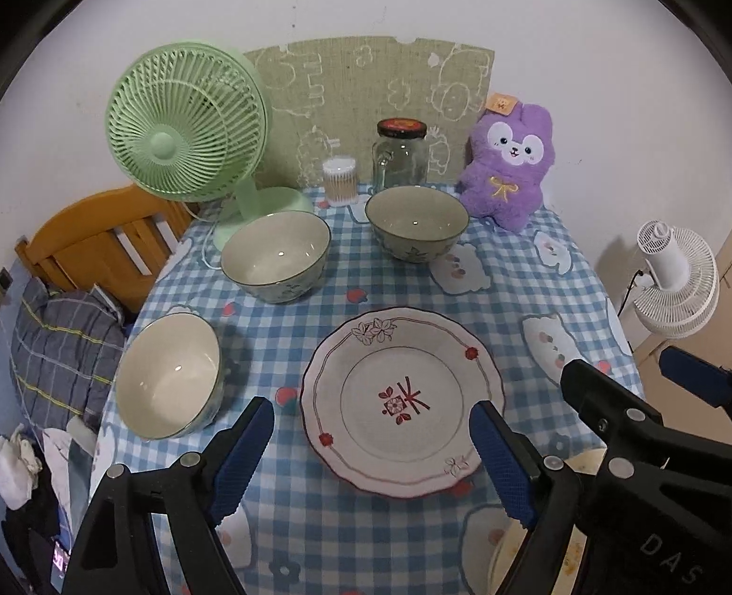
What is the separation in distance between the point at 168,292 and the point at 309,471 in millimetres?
325

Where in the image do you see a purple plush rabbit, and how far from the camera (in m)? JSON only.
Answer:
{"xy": [506, 168], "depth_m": 0.359}

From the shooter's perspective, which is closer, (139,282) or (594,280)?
(594,280)

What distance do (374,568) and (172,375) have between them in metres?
0.26

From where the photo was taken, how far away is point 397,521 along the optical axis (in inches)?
7.27

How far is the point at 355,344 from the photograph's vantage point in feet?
0.90

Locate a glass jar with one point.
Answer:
[400, 154]

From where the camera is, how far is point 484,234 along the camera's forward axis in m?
0.40

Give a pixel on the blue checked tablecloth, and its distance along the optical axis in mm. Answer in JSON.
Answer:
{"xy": [400, 286], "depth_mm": 347}

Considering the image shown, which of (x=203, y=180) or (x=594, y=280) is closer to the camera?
(x=203, y=180)

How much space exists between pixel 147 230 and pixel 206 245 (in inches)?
10.69

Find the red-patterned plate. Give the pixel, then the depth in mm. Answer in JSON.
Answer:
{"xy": [403, 401], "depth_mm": 251}

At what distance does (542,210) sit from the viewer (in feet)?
1.50

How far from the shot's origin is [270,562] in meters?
0.16

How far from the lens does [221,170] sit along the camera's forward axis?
0.27m

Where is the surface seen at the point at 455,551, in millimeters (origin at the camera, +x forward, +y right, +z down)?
(162, 74, 207)

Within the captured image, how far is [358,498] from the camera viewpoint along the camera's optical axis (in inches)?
7.84

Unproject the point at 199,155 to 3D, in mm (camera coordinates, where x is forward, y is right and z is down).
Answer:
(235, -168, -149)

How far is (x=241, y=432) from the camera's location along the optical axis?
0.278 feet

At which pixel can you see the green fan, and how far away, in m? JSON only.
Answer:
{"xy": [186, 135], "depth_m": 0.212}

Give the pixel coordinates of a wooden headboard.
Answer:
(94, 243)

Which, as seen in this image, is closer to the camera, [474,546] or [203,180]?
[474,546]

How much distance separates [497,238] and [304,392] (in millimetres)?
351
